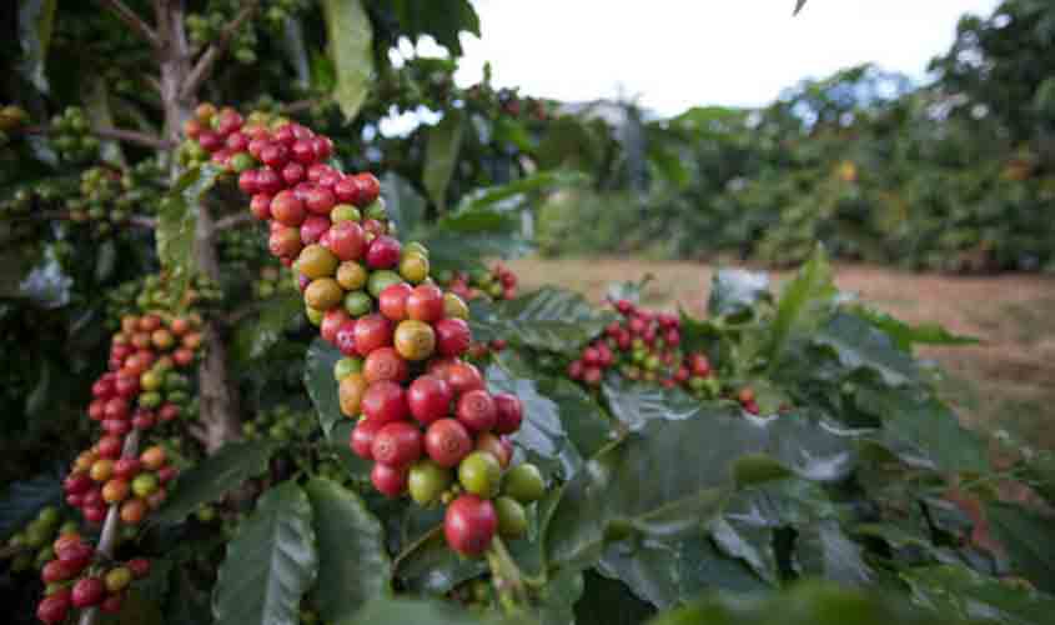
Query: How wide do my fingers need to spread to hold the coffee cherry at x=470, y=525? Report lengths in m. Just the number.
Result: 0.013
